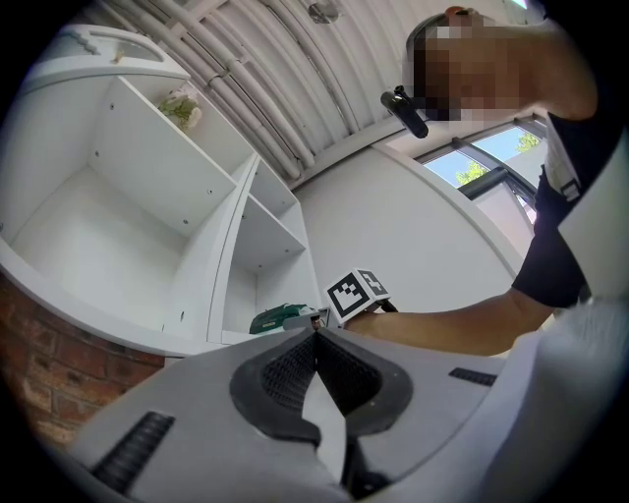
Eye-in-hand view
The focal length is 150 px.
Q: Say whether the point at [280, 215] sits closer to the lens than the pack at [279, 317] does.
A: no
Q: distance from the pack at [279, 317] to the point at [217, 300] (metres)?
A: ~0.190 metres
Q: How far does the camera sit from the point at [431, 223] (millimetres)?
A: ~672 millimetres
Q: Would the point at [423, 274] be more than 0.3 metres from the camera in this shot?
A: yes
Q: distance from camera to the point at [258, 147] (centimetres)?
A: ~101.9 centimetres
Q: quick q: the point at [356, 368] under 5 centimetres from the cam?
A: no
